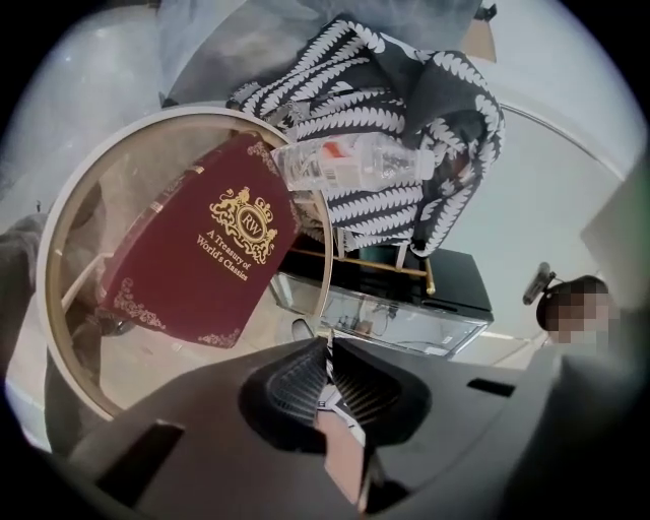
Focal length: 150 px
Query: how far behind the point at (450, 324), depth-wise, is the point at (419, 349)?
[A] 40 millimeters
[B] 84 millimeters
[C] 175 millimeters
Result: [C]
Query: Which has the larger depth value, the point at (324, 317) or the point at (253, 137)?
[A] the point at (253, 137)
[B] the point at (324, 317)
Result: [B]
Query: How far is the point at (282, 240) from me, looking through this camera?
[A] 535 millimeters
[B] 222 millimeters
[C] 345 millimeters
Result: [B]
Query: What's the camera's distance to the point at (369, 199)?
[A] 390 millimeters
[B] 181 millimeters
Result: [A]
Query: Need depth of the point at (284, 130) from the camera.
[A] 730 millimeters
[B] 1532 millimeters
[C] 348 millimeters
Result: [C]
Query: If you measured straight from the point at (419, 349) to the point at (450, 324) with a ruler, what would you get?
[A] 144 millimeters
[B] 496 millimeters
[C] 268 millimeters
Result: [C]
